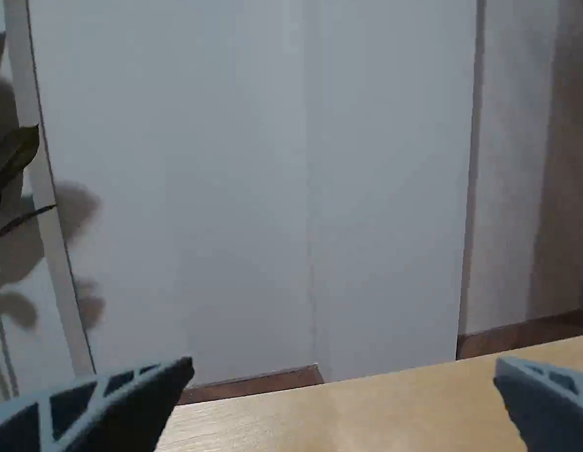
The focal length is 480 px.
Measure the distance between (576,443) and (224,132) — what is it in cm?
150.6

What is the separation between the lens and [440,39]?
1.382 metres

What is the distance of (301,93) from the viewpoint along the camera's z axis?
1.520 meters

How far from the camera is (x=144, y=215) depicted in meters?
1.559

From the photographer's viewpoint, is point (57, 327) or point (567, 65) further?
point (567, 65)

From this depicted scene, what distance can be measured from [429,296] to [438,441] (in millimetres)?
1263

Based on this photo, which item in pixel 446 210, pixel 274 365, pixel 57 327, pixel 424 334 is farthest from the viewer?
pixel 274 365

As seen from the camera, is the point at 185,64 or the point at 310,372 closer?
the point at 185,64

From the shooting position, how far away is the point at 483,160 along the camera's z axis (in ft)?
5.739

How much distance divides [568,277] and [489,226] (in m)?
0.548

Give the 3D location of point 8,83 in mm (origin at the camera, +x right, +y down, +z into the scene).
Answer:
(-720, -358, 1187)

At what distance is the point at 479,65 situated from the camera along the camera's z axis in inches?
64.50

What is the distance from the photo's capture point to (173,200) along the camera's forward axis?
1.559 metres

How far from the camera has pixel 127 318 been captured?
166.0cm

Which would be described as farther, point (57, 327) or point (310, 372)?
point (310, 372)

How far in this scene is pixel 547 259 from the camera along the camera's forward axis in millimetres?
1951

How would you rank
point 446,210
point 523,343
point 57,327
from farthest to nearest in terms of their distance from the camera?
point 523,343, point 446,210, point 57,327

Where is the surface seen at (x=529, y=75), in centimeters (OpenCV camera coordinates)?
(89.6, -58.0, 168.7)

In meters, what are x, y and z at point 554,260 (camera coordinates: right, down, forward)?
(1.164, 0.155, 1.963)

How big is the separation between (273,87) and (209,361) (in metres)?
1.004

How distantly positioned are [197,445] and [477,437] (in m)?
0.273

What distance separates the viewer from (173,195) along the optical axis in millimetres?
1555

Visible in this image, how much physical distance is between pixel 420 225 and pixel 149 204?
2.909 ft
